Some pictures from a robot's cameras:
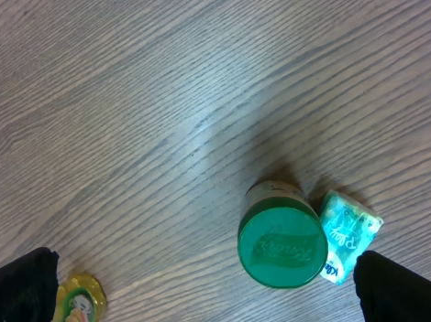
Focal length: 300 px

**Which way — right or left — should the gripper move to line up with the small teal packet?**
right

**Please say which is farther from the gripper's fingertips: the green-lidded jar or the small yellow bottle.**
the small yellow bottle

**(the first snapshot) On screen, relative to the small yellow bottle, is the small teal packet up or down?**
up

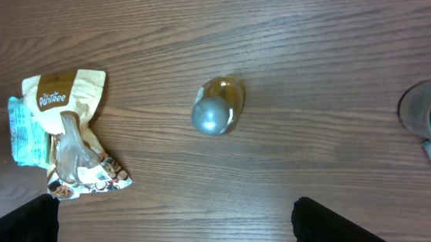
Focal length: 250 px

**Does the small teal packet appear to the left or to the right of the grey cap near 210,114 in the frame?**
left

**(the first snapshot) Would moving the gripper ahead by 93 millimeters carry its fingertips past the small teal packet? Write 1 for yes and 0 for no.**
0

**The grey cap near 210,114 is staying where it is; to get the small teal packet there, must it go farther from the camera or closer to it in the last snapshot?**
closer

